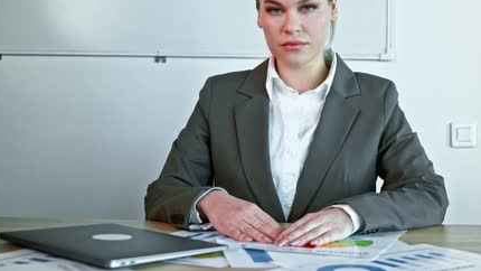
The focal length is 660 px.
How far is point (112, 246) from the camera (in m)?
1.011
